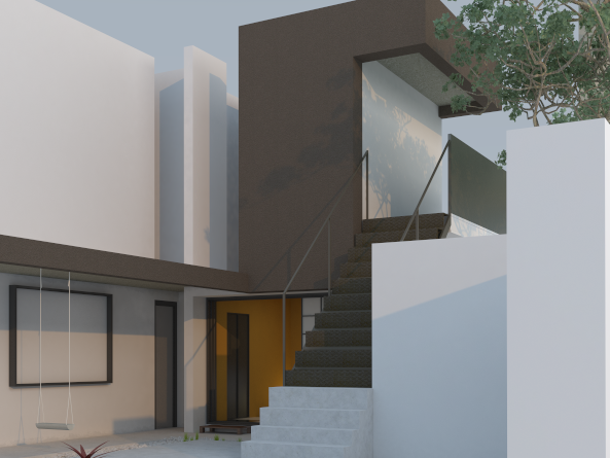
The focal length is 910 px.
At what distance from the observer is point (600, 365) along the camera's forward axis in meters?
4.63

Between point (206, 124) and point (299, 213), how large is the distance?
104 inches

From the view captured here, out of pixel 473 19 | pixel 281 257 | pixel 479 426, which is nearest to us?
pixel 479 426

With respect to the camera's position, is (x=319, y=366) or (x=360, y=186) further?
(x=360, y=186)

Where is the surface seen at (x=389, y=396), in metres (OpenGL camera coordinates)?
(0.88, -1.72, -9.33)

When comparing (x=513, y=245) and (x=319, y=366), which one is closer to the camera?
(x=513, y=245)

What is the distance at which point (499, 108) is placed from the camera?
15111 mm

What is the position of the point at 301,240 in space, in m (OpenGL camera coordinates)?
(-0.04, -0.16, -12.44)

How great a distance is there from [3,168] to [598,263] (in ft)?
28.0

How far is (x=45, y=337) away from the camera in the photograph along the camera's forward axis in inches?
461

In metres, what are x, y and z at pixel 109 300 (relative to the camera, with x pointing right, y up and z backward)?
(-2.80, -1.00, -12.89)

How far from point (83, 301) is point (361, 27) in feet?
17.1

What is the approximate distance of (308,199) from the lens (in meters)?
12.5

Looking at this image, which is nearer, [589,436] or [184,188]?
[589,436]

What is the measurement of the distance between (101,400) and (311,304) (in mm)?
3322

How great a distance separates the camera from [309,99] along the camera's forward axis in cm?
1266

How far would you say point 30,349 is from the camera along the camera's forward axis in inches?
450

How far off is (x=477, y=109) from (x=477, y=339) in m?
6.96

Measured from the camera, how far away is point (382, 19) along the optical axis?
40.4 feet

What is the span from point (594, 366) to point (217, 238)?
10.0 metres

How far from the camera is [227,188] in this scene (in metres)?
16.2

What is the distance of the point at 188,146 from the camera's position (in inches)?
545

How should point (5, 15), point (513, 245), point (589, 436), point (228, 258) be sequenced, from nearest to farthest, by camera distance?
point (589, 436), point (513, 245), point (5, 15), point (228, 258)
